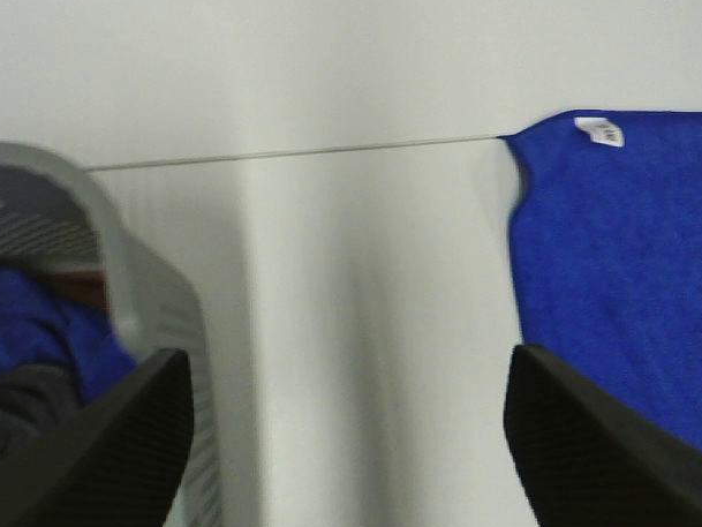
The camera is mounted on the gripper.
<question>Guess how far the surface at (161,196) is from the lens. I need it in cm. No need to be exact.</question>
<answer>41 cm</answer>
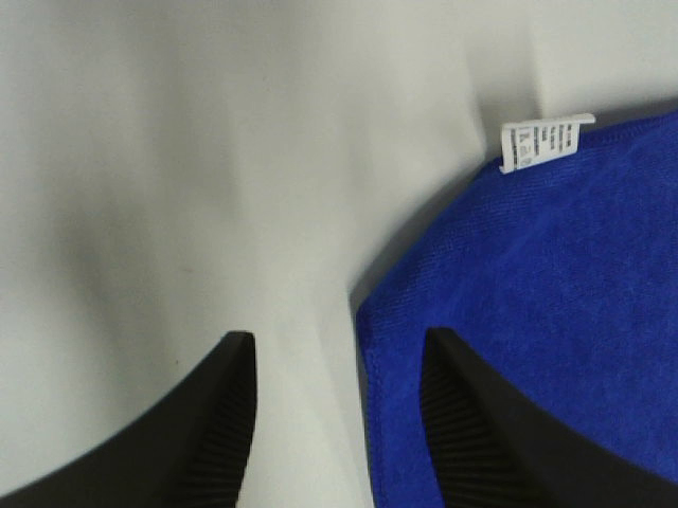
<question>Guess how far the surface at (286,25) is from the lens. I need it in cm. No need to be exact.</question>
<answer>16 cm</answer>
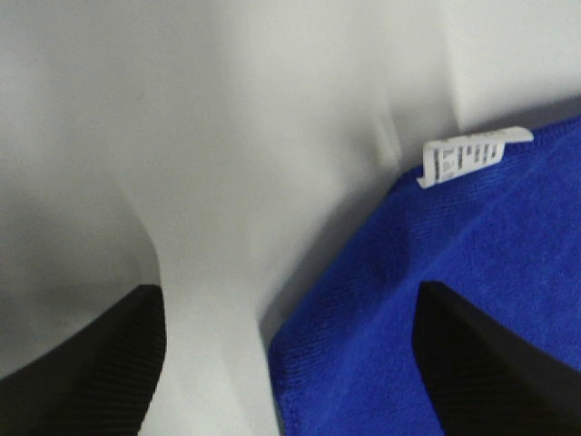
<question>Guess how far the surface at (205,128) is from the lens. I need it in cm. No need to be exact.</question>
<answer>12 cm</answer>
